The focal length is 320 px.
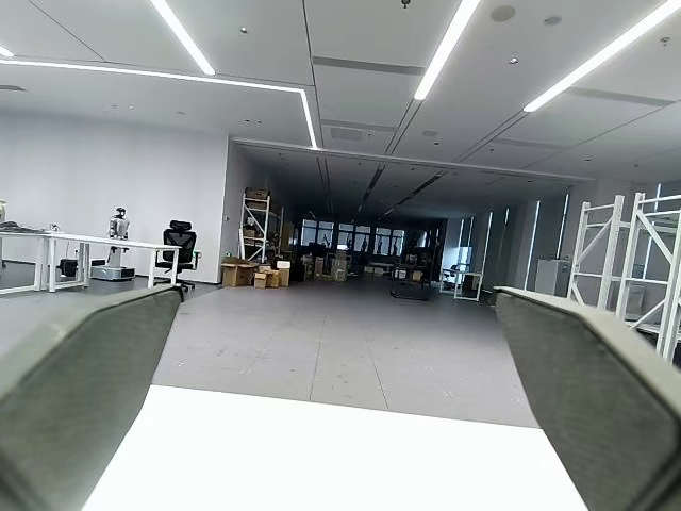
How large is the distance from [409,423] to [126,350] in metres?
0.41

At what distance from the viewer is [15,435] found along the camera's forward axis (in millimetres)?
45

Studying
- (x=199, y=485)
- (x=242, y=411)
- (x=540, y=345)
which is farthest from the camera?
(x=242, y=411)

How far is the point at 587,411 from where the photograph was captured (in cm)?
6.2

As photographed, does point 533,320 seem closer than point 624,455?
No

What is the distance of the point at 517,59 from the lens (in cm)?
232.0

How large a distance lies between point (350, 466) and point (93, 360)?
1.077ft

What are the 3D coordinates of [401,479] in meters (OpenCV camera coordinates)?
(0.062, 0.203, 0.319)

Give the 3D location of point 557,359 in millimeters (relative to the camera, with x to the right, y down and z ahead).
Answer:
(47, 18, 69)

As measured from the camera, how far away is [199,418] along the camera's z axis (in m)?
0.38

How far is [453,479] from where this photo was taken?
1.063 ft

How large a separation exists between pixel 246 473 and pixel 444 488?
19.1 cm

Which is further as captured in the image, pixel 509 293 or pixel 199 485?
pixel 199 485

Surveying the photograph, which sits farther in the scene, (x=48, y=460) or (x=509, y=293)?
(x=509, y=293)

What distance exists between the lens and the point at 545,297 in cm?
7.7

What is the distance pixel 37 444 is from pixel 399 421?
0.42 meters

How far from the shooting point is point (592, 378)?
0.06 meters

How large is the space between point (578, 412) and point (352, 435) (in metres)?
0.36

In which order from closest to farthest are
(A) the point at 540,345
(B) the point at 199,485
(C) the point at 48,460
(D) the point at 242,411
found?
(C) the point at 48,460, (A) the point at 540,345, (B) the point at 199,485, (D) the point at 242,411

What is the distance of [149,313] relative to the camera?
0.264 feet

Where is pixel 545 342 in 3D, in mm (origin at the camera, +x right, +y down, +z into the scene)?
(47, 15, 73)

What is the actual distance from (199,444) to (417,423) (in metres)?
0.26

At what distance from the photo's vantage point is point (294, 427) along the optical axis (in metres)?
0.38
